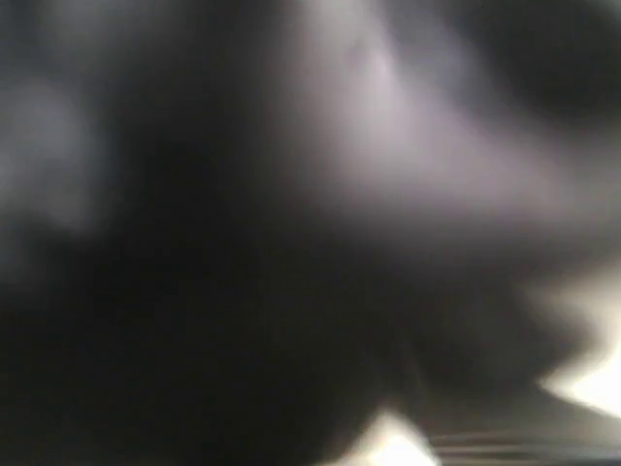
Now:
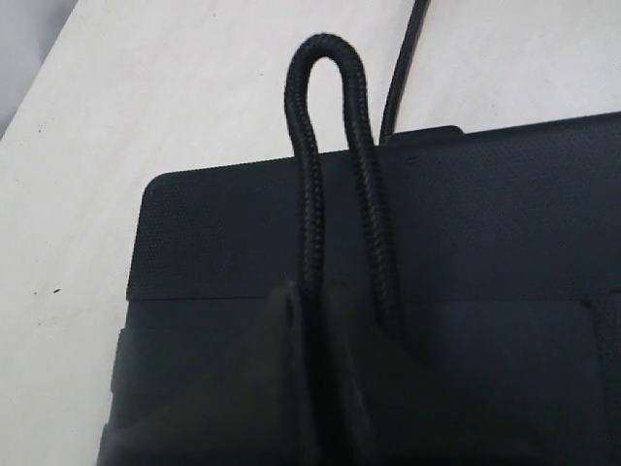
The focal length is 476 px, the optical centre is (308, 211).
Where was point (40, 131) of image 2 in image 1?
out of view
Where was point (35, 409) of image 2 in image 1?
out of view
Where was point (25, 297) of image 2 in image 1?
out of view
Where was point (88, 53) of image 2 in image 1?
out of view
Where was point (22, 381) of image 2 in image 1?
out of view
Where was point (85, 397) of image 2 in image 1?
out of view
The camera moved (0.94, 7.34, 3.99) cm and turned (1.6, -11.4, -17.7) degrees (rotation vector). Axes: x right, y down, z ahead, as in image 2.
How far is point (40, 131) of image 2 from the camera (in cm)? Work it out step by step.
In image 1: out of view, so can't triangulate
Estimated depth ~ 41.7 cm
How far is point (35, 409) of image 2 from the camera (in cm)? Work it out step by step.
In image 1: out of view, so can't triangulate
Estimated depth ~ 30.9 cm
